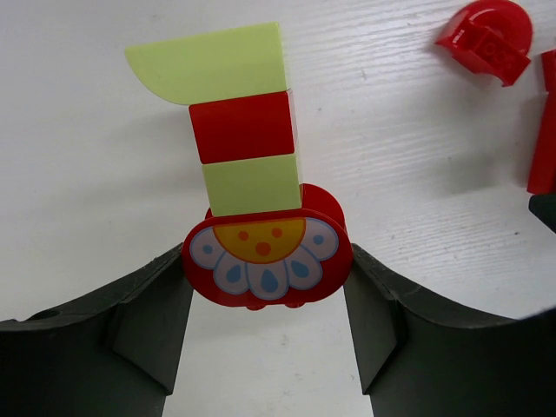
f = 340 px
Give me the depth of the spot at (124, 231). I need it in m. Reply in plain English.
The estimated depth of the spot at (124, 231) from the camera is 0.243 metres.

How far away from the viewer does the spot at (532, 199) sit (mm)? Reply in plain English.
The spot at (532, 199) is at a depth of 197 millimetres.

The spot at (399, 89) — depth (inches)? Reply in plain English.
The z-distance from the camera to the spot at (399, 89) is 8.4 inches.

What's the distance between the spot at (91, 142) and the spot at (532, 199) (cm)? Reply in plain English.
The spot at (91, 142) and the spot at (532, 199) sit about 27.9 centimetres from each other.

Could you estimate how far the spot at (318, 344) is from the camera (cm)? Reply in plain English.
The camera sees the spot at (318, 344) at a depth of 26.4 centimetres.

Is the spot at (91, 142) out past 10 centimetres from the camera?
yes

